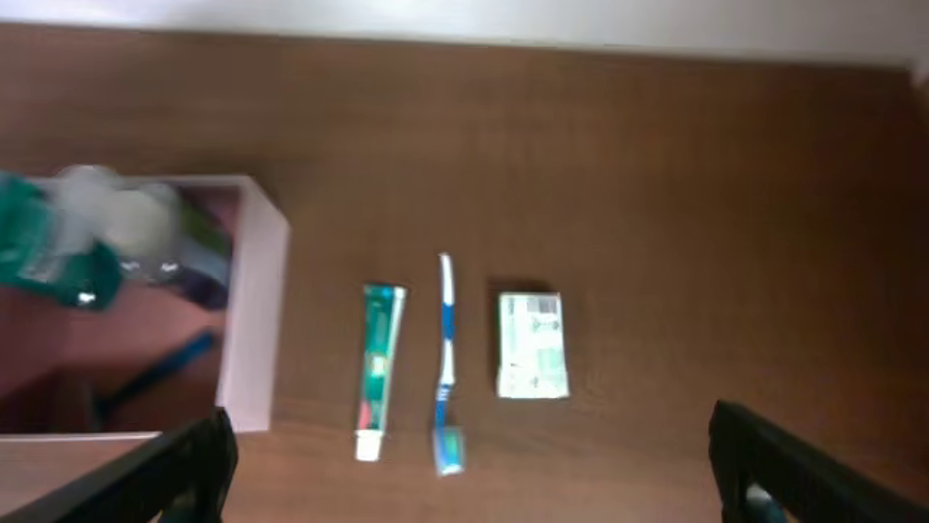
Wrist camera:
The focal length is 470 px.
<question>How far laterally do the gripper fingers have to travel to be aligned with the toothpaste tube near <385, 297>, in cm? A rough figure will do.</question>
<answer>Left by 7 centimetres.</answer>
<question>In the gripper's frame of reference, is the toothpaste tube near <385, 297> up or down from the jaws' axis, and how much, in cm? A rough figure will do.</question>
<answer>Down by 14 centimetres.</answer>
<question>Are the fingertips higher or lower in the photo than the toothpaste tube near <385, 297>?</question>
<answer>Lower.</answer>
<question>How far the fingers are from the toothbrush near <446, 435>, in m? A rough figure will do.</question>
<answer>0.31 metres.</answer>
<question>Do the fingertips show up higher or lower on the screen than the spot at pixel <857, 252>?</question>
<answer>Lower.</answer>
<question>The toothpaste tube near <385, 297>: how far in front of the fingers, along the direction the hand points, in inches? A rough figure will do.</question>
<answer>12 inches.</answer>
